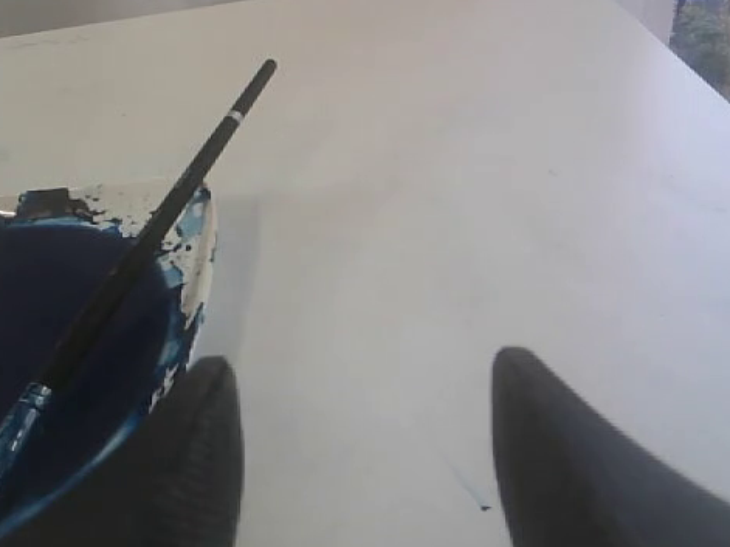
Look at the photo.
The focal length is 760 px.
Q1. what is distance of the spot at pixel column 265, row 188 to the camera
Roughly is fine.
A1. 45 cm

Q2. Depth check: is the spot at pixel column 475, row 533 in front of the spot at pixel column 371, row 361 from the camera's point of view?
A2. Yes

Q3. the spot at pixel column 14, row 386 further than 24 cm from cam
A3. Yes

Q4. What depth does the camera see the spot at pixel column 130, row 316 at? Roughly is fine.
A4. 36 cm

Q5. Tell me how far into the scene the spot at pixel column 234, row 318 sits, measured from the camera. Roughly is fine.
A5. 36 cm

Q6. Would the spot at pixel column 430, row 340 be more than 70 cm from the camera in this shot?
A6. No

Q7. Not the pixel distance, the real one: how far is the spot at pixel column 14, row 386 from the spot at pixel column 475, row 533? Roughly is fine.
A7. 21 cm

